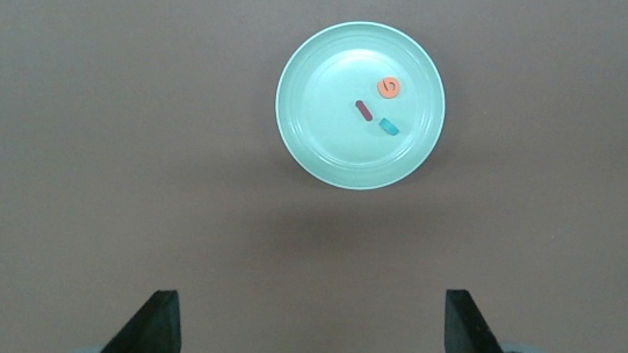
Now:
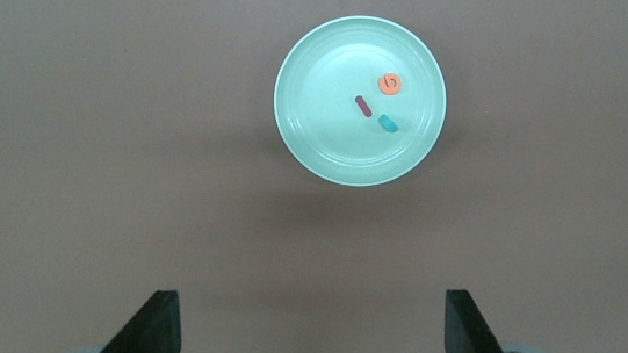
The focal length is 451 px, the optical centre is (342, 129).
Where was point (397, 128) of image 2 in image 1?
[398, 131]
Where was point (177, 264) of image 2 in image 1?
[183, 274]
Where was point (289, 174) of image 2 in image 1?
[293, 181]
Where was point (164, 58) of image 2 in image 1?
[167, 70]
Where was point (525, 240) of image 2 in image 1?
[530, 240]
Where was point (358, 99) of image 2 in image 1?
[358, 103]
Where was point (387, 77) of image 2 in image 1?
[386, 81]
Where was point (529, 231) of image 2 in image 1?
[534, 230]
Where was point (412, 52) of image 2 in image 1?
[410, 56]
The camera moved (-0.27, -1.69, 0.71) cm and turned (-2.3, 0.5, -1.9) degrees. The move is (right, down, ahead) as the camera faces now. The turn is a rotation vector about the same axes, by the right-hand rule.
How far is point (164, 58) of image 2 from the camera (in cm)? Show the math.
Same point in image 1: (167, 70)
Lens distortion: small
Without the rotation = (167, 70) rotated by (2.3, -0.5, 1.9) degrees = (164, 45)
Disparity in y = 45 - 58 = -13 px
Pixels from centre = 45 - 129 = -84 px
Depth = (focal length * move down - pixels from centre * move ahead) / disparity = (451 * (-1.69) - (-84) * 0.71) / (-13) = (-762.19 - (-59.64)) / (-13) = -702.55 / (-13) = 54.0 cm
